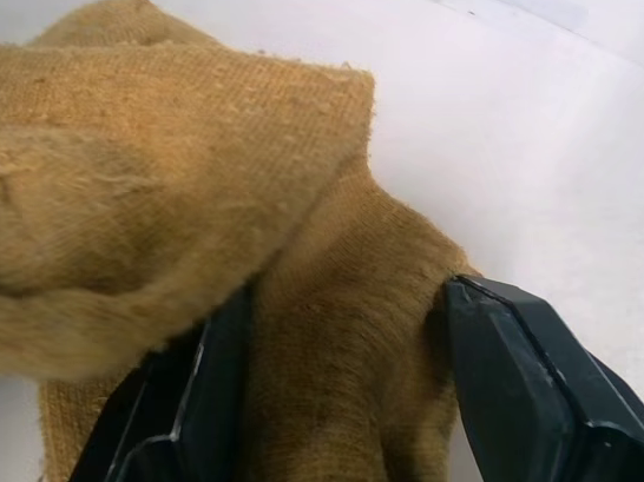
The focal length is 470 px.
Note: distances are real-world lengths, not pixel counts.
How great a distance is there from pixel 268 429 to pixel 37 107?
68 millimetres

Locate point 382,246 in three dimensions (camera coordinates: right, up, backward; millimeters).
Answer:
(12, -1, -94)

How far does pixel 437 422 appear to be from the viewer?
0.09 metres

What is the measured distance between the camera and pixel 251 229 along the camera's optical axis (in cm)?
7.5

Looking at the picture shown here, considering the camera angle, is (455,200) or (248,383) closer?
(248,383)

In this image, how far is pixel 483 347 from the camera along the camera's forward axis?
2.93 inches

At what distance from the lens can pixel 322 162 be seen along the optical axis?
82 millimetres

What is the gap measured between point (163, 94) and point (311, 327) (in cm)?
4.9

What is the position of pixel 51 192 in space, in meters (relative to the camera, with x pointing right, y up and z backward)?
(-0.038, 0.007, -0.065)

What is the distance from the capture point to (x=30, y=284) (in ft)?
0.20

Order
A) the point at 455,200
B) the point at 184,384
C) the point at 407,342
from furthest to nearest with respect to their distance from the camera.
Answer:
1. the point at 455,200
2. the point at 407,342
3. the point at 184,384

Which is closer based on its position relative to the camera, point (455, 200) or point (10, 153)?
point (10, 153)

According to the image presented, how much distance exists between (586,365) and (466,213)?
0.07 m

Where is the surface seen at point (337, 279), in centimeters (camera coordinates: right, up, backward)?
(0.3, -0.8, -8.9)

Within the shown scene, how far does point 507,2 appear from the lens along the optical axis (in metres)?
0.21

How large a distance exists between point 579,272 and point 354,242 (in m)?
0.07

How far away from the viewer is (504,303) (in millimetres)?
76

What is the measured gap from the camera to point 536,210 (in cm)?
12.9

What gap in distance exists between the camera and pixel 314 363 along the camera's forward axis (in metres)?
0.08

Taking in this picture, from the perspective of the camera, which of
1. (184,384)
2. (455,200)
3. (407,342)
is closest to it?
(184,384)

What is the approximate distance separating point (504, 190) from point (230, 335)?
0.09 m

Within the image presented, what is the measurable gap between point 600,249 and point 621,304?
1.7 cm

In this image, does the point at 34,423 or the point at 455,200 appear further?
the point at 455,200
